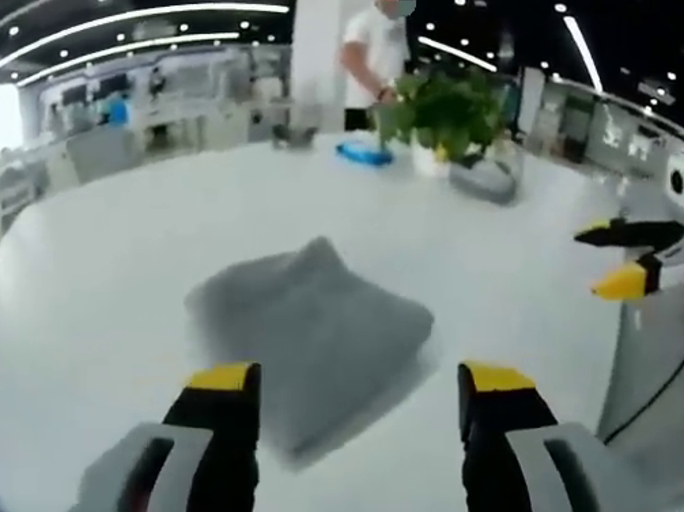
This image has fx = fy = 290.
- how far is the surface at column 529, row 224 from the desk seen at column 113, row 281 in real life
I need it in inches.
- Close to 31in.
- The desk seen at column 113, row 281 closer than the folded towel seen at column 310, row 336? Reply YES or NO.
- NO.
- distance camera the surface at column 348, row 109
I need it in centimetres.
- Its depth is about 161cm.
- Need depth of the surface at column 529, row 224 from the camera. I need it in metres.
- That's 0.55m.
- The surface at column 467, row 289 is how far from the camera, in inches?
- The surface at column 467, row 289 sits about 14in away.
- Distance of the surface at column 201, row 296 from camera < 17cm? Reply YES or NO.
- NO.
